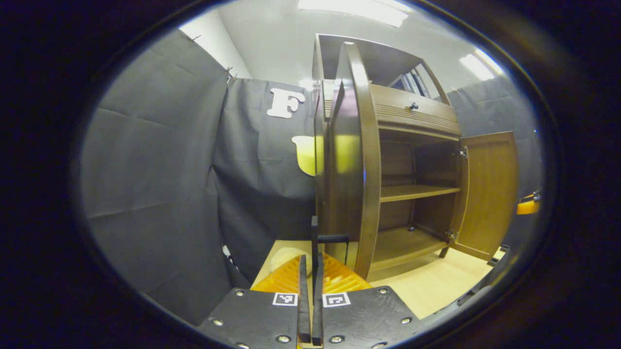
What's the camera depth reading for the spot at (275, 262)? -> 52.3 centimetres
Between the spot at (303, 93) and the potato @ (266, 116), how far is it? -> not in the image
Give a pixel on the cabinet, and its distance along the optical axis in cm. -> (416, 160), 74.5 centimetres
